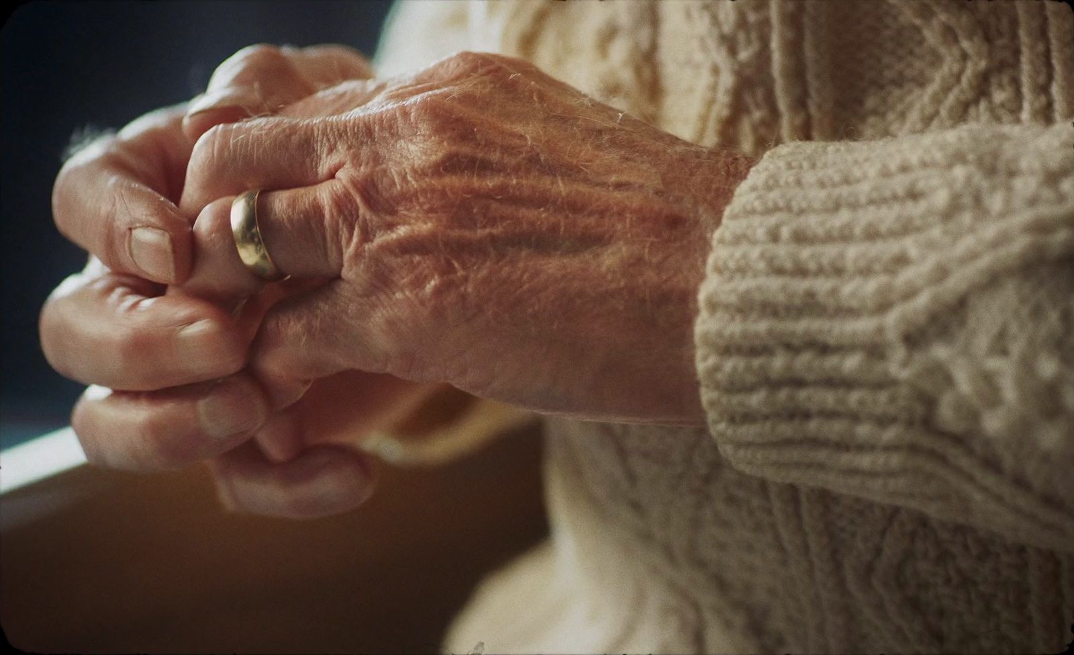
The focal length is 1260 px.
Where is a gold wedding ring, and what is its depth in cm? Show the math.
Position in the image: (252, 238)
Endpoints: (239, 196), (268, 281)
Size in pixels = sqrt((268 - 239)^2 + (281 - 196)^2) = 90 px
Real size: about 2.0 cm
Depth = focal length * real size / size in pixels = 1260 * 2.0 / 90 = 28.0 cm
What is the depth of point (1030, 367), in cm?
22.8
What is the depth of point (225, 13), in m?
0.368
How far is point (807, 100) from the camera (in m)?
0.297
